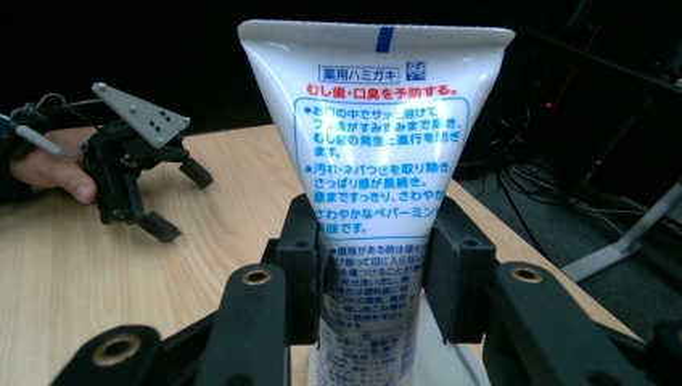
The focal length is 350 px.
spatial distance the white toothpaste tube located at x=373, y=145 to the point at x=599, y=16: 1771 mm
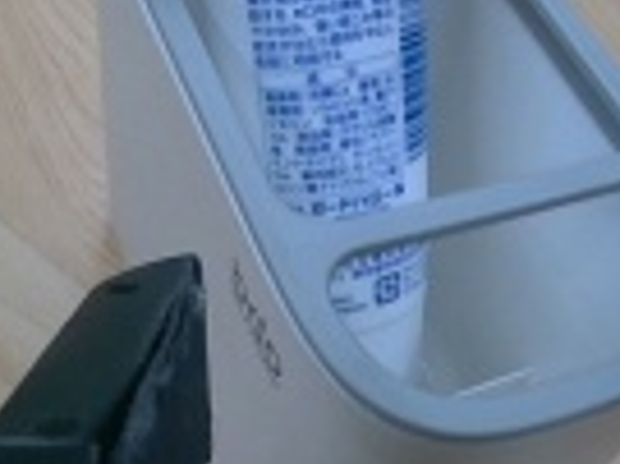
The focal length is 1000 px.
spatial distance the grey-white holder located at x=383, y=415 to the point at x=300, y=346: 16 mm
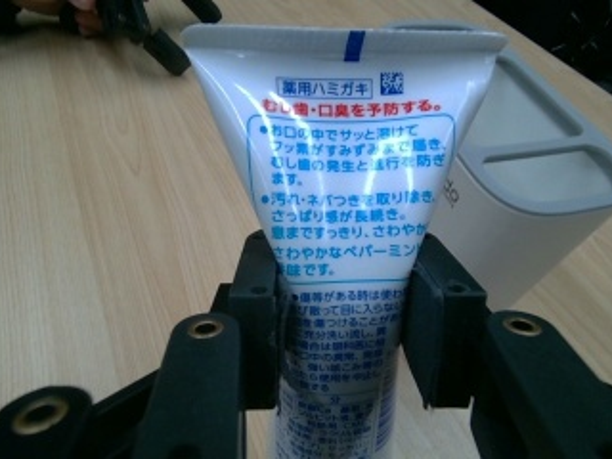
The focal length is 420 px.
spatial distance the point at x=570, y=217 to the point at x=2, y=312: 286 mm
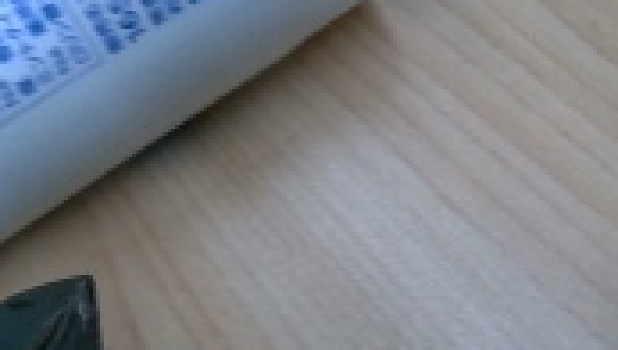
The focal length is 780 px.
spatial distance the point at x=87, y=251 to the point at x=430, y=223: 54 mm
